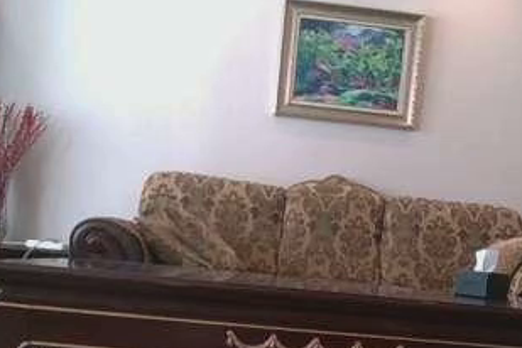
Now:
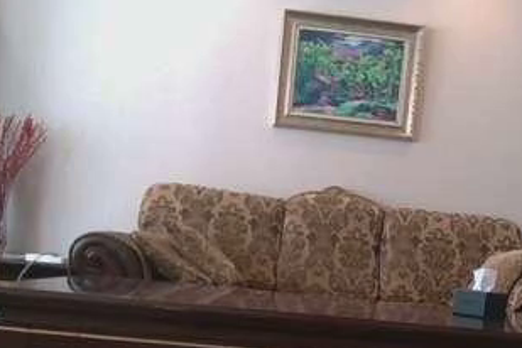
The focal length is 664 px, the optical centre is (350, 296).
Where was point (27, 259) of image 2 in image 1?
[28, 245]
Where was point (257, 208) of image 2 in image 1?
[258, 196]
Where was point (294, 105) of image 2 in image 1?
[295, 94]
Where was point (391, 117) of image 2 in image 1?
[391, 106]
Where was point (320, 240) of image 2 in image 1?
[320, 228]
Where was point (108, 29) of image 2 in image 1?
[109, 18]
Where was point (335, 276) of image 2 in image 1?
[336, 263]
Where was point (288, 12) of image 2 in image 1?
[289, 1]
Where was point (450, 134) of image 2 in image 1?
[451, 123]
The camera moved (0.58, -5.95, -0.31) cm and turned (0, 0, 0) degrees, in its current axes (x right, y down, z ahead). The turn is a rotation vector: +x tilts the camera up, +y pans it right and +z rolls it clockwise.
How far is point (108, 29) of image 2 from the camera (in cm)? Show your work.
Same point in image 1: (109, 18)
Lens distortion: small
Without the rotation = (109, 18) rotated by (0, 0, 0) degrees = (109, 18)
Disparity in y = 18 - 29 = -11 px
Pixels from centre = 18 - 296 = -278 px
Depth = (focal length · move down - pixels from centre · move ahead) / disparity = (664 · (-5.95) - (-278) · (-0.31)) / (-11) = (-3950.8 - 86.18) / (-11) = -4036.98 / (-11) = 367.0 cm
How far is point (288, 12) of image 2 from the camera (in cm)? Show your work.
Same point in image 1: (289, 1)
Lens distortion: small
Without the rotation = (289, 1) rotated by (0, 0, 0) degrees = (289, 1)
Disparity in y = 1 - 12 = -11 px
Pixels from centre = 1 - 296 = -295 px
Depth = (focal length · move down - pixels from centre · move ahead) / disparity = (664 · (-5.95) - (-295) · (-0.31)) / (-11) = (-3950.8 - 91.45) / (-11) = -4042.25 / (-11) = 367.5 cm
